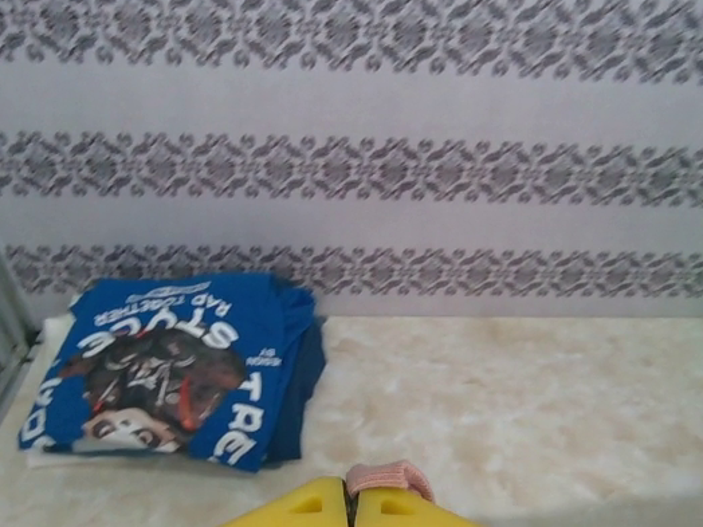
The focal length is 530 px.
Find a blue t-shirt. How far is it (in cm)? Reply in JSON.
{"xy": [179, 365], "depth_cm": 50.4}
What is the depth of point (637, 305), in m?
0.70
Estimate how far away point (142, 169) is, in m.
0.54
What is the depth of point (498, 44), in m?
0.48
